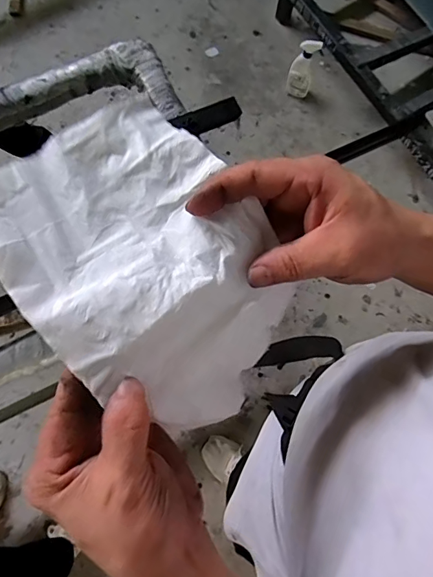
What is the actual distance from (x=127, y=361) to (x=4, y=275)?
8.2 centimetres

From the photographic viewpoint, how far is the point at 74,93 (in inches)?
33.05

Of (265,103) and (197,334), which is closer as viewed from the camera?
(197,334)

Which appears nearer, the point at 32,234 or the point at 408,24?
the point at 32,234

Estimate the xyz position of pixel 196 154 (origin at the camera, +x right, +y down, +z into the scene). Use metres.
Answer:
(-0.014, -0.091, 0.291)

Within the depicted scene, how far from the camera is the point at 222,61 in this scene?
1754 mm

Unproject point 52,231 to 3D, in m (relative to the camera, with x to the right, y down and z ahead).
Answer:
(-0.099, -0.035, 0.263)

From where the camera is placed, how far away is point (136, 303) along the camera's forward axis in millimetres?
257

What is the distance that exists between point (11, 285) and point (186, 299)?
98 mm

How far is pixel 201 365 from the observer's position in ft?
0.98

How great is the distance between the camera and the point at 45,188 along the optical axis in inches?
10.72

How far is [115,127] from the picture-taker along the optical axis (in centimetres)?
29.0

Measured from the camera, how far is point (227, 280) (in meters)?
0.28

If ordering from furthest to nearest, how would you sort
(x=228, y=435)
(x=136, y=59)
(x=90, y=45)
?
(x=90, y=45) → (x=228, y=435) → (x=136, y=59)

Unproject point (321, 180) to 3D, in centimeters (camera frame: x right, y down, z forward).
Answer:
(6.6, -6.7, 26.4)

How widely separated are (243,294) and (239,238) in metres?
0.04

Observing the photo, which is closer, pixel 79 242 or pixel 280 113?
pixel 79 242

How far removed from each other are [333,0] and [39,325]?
2.11 meters

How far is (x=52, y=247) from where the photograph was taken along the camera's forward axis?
0.26 metres

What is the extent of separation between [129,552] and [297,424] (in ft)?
0.77

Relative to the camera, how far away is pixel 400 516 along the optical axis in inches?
10.14

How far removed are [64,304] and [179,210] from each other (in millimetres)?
94

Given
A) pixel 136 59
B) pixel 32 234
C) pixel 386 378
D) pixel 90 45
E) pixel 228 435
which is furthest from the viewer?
pixel 90 45
